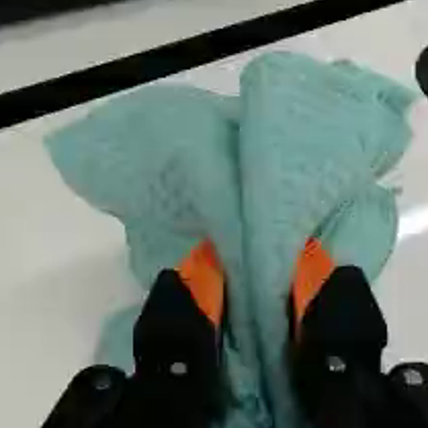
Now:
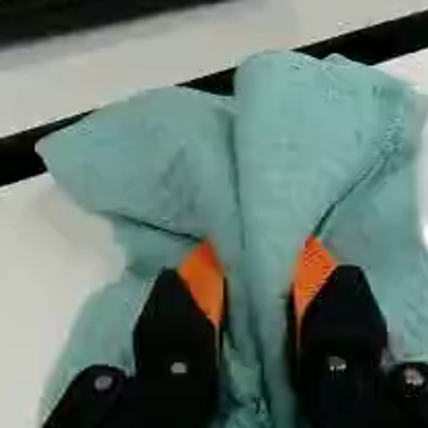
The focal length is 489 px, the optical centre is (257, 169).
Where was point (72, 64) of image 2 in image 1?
[90, 30]
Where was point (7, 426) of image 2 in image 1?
[60, 256]
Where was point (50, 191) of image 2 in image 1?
[78, 117]
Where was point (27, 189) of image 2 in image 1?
[62, 116]
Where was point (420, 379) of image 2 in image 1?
on the gripper
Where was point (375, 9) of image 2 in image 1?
out of view
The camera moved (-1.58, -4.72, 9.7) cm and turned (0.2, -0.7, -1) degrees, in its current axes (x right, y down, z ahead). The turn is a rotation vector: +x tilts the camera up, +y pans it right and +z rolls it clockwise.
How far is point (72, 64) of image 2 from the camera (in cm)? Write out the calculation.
Same point in image 1: (90, 30)
Lens distortion: small
With the camera's turn undone = (90, 30) rotated by (-0.2, 0.7, 1) degrees = (99, 30)
Disparity in y = 30 - 64 = -34 px
Pixels from centre = 30 - 169 = -139 px
Depth = (focal length * move down - pixels from centre * move ahead) / disparity = (489 * (-4.72) - (-139) * 9.7) / (-34) = (-2308.08 - (-1348.3)) / (-34) = -959.78 / (-34) = 28.2 cm
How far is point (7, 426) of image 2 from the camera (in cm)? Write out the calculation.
Same point in image 1: (60, 256)
Lens distortion: small
With the camera's turn undone = (60, 256) rotated by (-0.2, 0.7, 1) degrees = (65, 254)
Disparity in y = 254 - 426 = -172 px
Pixels from centre = 254 - 169 = 85 px
Depth = (focal length * move down - pixels from centre * move ahead) / disparity = (489 * (-4.72) - 85 * 9.7) / (-172) = (-2308.08 - 824.5) / (-172) = -3132.58 / (-172) = 18.2 cm
